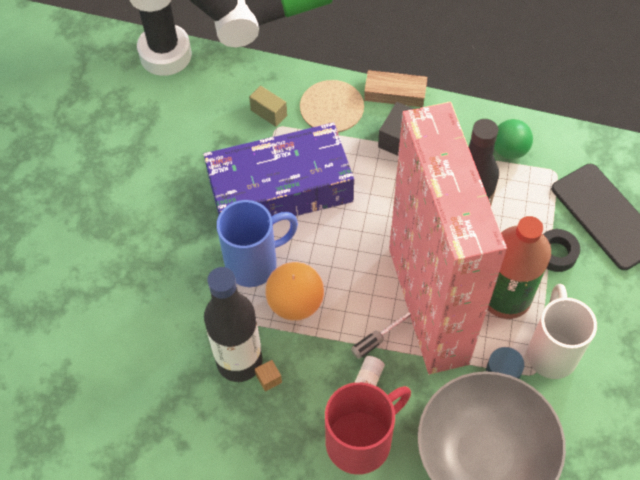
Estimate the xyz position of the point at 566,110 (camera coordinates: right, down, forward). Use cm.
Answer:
(64.5, -33.9, 255.7)

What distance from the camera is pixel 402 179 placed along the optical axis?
114.4cm

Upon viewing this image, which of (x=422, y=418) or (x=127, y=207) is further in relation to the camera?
(x=127, y=207)

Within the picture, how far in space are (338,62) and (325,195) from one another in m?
1.376

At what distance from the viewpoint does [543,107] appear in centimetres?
256.3

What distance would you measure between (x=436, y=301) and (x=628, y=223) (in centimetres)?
38.8

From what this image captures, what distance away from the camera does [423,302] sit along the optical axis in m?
1.177

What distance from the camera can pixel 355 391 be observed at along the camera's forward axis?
3.787ft

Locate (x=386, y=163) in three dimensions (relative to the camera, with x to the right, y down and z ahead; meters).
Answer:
(0.096, -0.110, 1.403)

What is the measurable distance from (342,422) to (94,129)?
57.8 cm

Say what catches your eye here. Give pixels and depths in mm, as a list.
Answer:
- bowl (490, 431): 1205 mm
- box (284, 172): 1325 mm

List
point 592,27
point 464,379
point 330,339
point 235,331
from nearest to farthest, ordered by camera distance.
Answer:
point 235,331 < point 464,379 < point 330,339 < point 592,27

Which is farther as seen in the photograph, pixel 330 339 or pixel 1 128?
pixel 1 128

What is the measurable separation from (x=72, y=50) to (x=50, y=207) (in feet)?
0.933

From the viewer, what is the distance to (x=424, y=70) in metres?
2.628

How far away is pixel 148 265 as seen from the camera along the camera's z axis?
1329mm

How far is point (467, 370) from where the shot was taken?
4.098 ft

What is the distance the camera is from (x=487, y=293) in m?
1.066
